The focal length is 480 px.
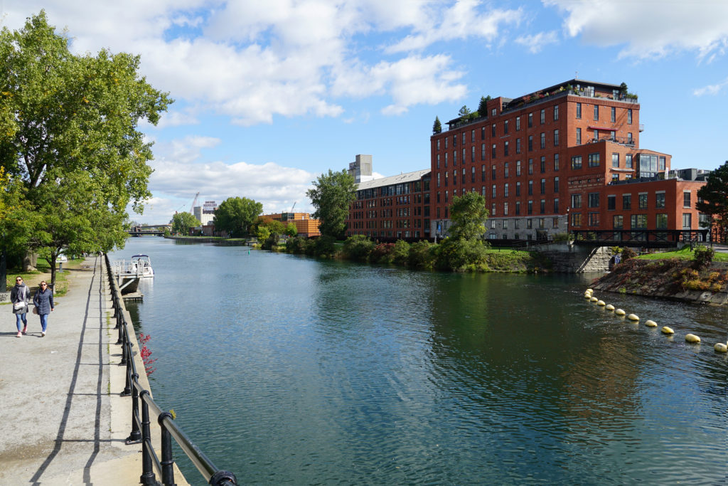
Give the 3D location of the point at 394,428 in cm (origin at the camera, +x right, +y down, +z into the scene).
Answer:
(93, 571, 1476)

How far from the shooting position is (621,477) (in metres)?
12.0

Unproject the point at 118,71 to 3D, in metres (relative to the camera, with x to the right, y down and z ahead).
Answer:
(-17.35, -12.10, 33.72)

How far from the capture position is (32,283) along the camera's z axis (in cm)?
3534

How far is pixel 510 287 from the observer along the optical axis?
5028 cm

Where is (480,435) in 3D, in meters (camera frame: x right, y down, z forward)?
(3.52, 5.78, 14.37)

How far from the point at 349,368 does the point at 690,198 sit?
57.1 metres

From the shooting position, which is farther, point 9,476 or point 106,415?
point 106,415

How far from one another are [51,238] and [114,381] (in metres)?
19.1

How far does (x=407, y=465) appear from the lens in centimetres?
1261

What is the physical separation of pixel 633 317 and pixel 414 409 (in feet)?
72.9

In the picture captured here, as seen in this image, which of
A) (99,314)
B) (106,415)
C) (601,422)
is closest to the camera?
(106,415)

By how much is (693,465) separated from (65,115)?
3742 cm

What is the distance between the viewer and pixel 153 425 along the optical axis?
10469 mm

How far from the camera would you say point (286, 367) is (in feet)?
68.1

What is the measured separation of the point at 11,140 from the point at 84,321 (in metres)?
17.2

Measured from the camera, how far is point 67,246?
30.8m

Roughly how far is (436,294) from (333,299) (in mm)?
9647

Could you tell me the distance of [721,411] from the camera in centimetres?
1600

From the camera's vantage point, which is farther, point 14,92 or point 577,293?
point 577,293

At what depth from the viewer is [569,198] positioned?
75.0 m

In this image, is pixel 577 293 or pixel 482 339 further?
pixel 577 293

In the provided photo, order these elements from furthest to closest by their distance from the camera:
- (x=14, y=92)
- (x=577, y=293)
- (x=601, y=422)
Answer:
(x=577, y=293) > (x=14, y=92) > (x=601, y=422)
